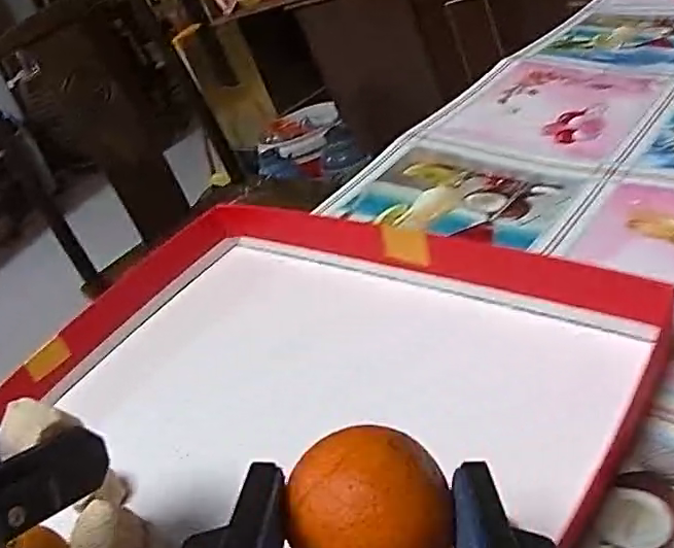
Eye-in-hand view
I need the depth offset of the spot at (63, 283) relative to the spot at (649, 80), please. Report lengths in feet. Number only.
Answer: 7.3
State how much farther from the camera the spot at (214, 2) is than the spot at (557, 529). Report lengths in feet. Number only.
Answer: 5.7
So how far away from us is the spot at (572, 1) in this picture in feet? Number only.
Answer: 4.2
